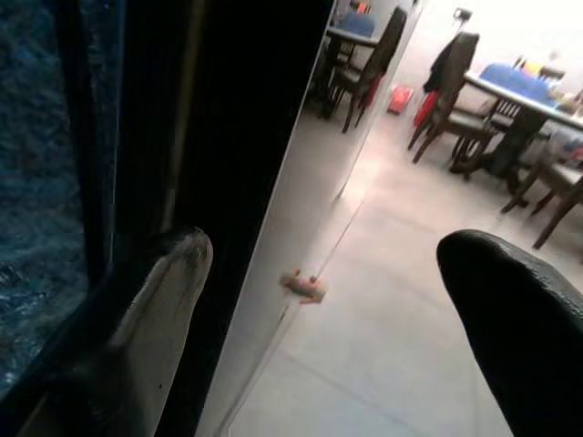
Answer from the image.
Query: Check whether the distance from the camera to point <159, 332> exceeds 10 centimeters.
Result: no
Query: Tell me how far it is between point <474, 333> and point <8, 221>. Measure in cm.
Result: Straight-line distance, point <474, 333> to point <8, 221>: 20.5 centimeters.
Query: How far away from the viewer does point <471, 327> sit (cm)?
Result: From the viewpoint of this photo, point <471, 327> is 8.7 centimeters away.
